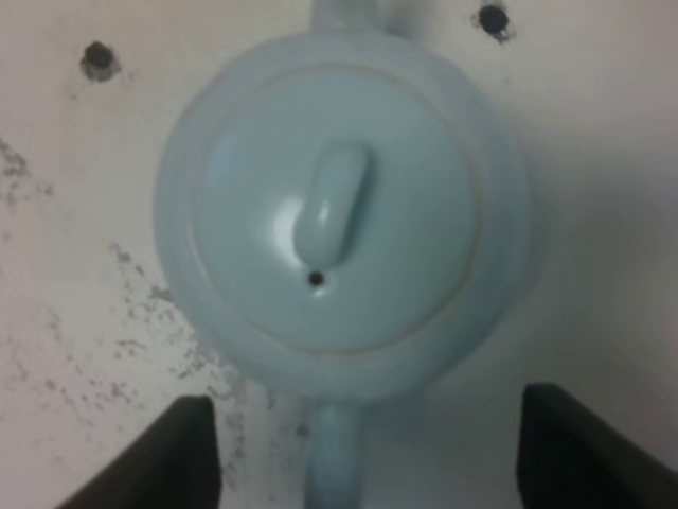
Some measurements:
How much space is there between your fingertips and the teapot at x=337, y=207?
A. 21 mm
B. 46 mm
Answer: B. 46 mm
